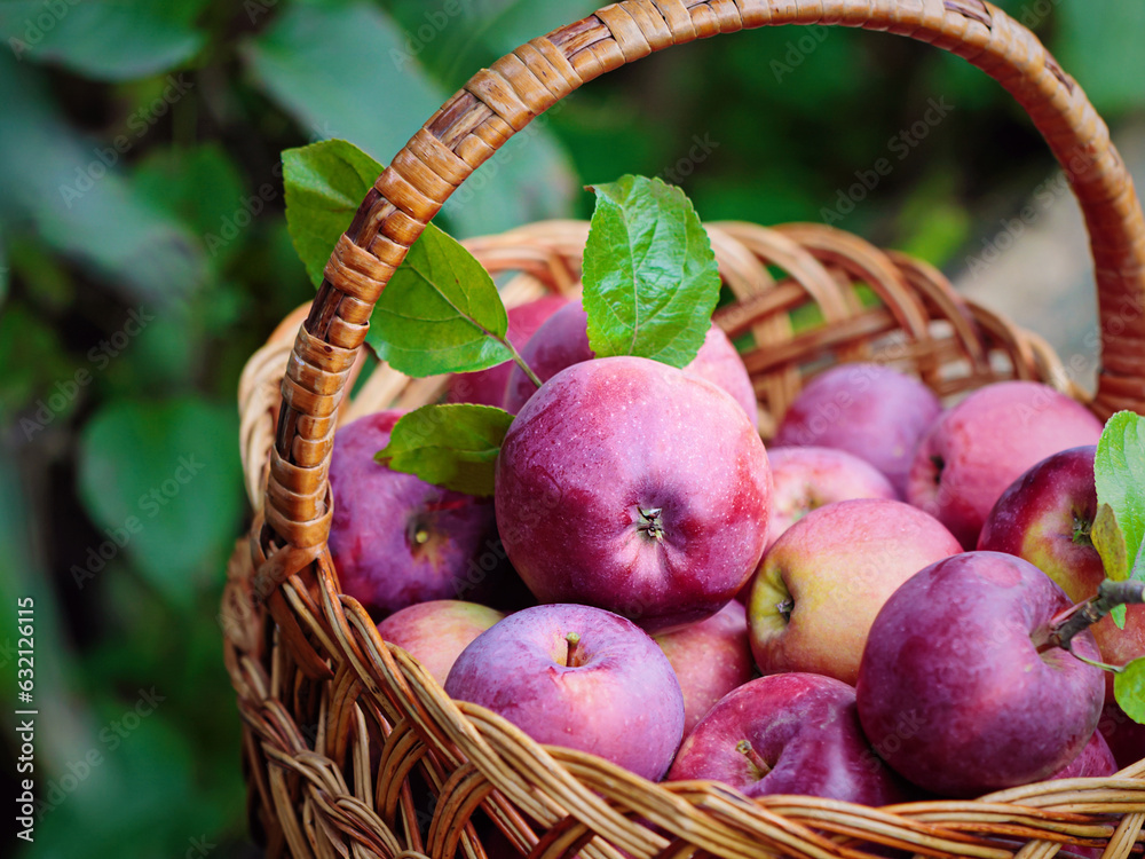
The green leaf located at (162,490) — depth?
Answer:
Roughly 48.3 centimeters from the viewpoint.
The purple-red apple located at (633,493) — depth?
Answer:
Roughly 32.1 centimeters from the viewpoint.
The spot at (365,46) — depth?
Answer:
Roughly 49.7 centimeters from the viewpoint.
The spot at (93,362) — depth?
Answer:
Roughly 50.1 centimeters from the viewpoint.
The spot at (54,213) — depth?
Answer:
Roughly 46.3 centimeters from the viewpoint.
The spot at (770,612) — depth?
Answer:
Roughly 35.6 centimeters from the viewpoint.
